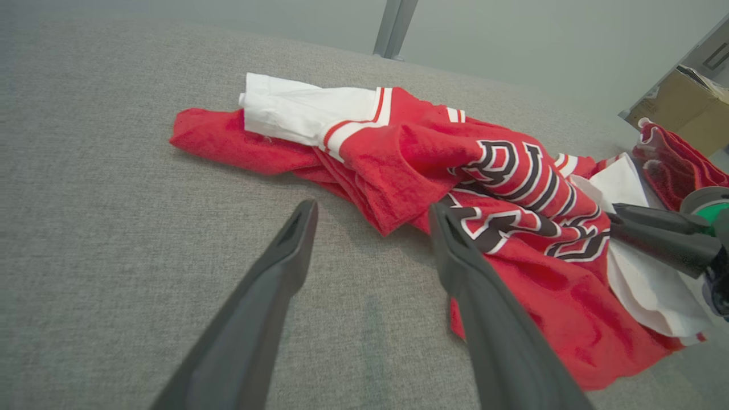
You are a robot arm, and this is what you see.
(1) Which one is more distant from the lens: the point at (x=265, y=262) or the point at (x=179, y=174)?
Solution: The point at (x=179, y=174).
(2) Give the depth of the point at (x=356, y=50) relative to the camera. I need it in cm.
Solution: Approximately 57.6 centimetres.
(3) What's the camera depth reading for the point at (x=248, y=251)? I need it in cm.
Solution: Approximately 14.2 centimetres.
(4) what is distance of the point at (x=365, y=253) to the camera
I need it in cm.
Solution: Approximately 15.9 centimetres.
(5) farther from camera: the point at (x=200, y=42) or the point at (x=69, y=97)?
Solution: The point at (x=200, y=42).
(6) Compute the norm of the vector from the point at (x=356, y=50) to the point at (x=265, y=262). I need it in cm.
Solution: Approximately 59.6 centimetres.
